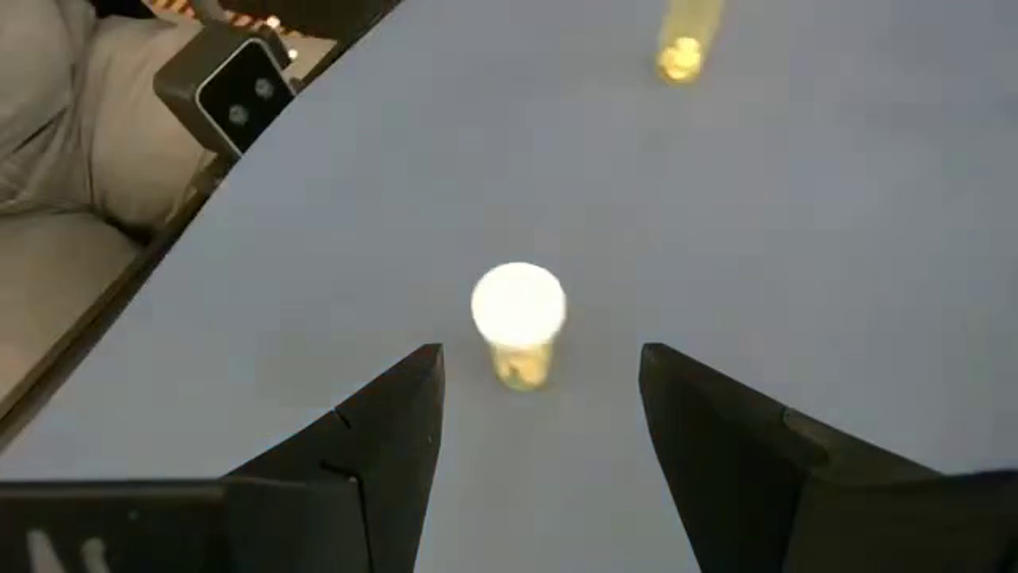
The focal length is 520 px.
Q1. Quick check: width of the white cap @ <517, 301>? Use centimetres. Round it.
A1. Around 3 centimetres, I'd say.

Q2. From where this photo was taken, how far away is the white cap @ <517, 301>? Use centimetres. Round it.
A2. Maybe 15 centimetres.

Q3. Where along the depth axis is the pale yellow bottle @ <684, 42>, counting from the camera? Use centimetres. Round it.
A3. 24 centimetres or so.

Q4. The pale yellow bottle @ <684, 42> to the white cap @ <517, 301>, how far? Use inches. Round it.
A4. Estimated: 7 inches.

